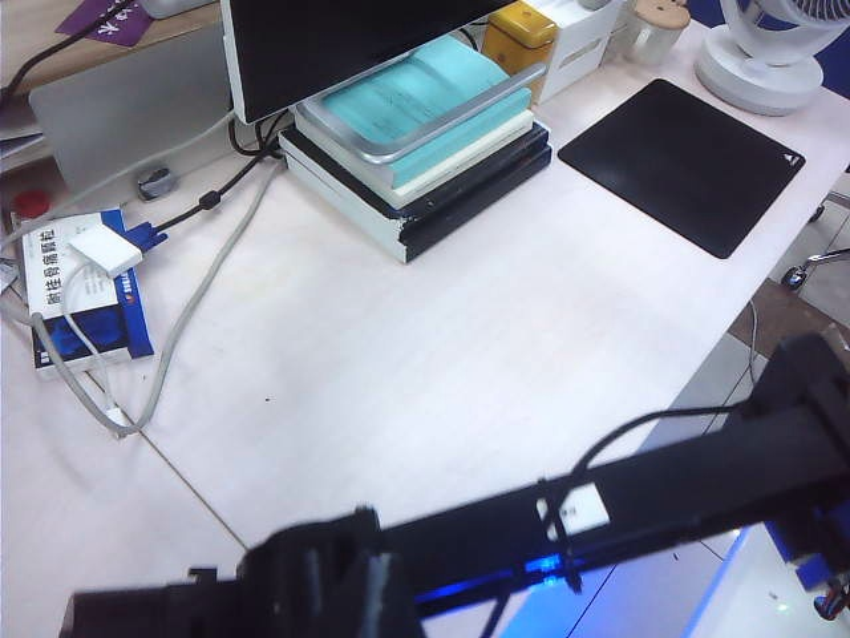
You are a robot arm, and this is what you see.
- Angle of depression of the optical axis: 53°
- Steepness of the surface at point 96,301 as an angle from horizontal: 2°
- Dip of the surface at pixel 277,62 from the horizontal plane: 87°
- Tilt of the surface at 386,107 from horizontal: 1°
